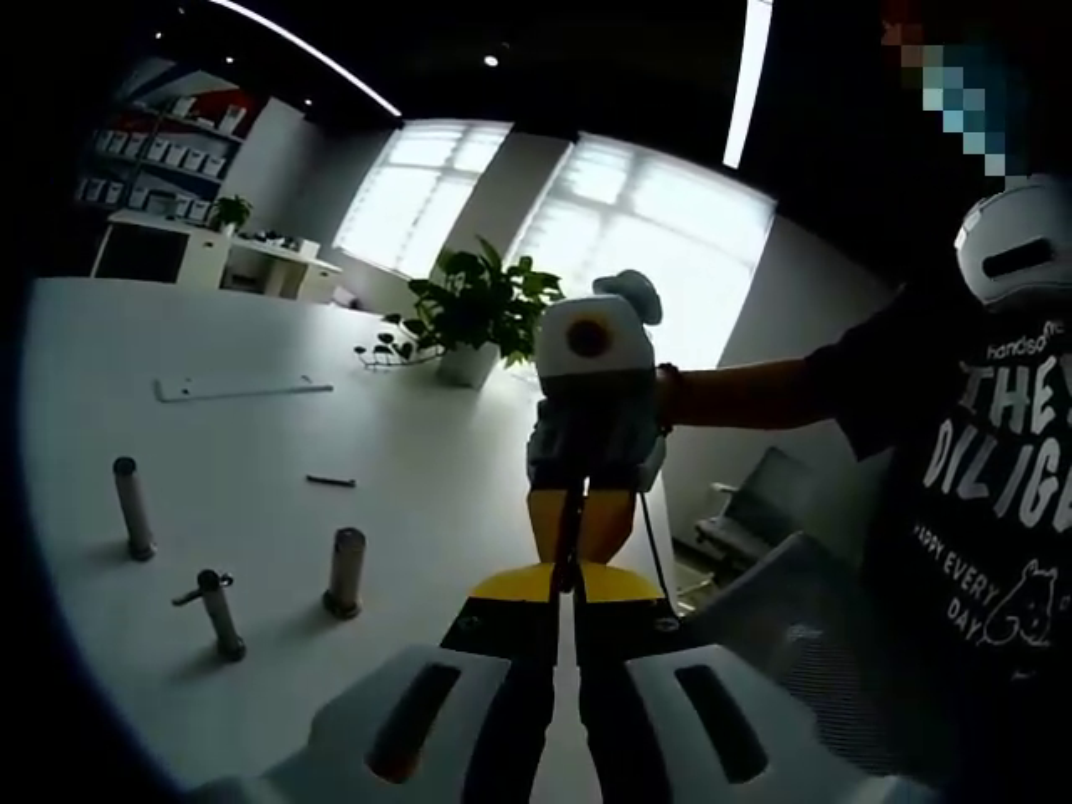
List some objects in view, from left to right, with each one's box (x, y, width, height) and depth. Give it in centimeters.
- white cabinet: [295, 265, 45, 38], 253.2 cm
- metal cylinder: [322, 528, 45, 92], 16.8 cm
- white window blind: [333, 121, 176, 157], 302.2 cm
- green potted plant: [355, 238, 208, 151], 77.4 cm
- white window blind: [511, 136, 263, 232], 248.8 cm
- gray mesh chair: [695, 447, 119, 136], 212.7 cm

